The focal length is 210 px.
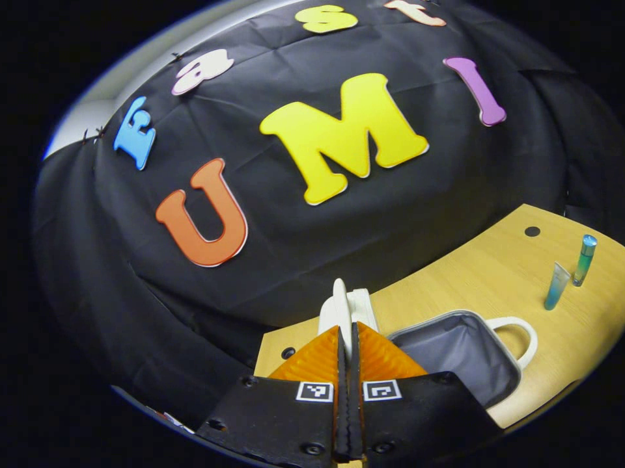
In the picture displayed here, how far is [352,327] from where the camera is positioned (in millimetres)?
122

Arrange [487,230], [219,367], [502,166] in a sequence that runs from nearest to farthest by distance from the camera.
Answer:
[502,166], [487,230], [219,367]

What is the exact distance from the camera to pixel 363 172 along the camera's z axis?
442 mm

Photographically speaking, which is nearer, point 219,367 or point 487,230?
point 487,230

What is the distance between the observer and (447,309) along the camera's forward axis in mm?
378

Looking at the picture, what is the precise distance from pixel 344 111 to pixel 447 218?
0.416m

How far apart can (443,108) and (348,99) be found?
25.1 centimetres

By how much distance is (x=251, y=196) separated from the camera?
49.1 centimetres

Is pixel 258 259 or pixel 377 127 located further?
pixel 258 259

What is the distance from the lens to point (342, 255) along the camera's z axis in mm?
519

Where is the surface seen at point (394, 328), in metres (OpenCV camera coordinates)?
(0.190, 0.264, 0.423)

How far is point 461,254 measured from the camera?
0.497 meters

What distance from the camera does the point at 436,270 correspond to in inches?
20.09

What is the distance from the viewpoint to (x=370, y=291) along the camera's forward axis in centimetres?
56.6

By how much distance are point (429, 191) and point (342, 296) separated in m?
0.437

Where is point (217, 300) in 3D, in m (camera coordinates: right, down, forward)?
(-0.330, 0.248, 0.615)

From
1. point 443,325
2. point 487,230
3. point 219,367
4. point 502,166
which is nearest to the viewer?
point 443,325

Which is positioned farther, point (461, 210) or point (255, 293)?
point (255, 293)

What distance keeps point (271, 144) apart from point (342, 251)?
347mm

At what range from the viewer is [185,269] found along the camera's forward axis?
590 mm

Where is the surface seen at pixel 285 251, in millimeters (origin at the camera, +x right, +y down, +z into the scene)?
(-71, 52, 529)

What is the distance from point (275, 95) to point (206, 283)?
644 mm

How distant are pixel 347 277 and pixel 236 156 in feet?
1.518
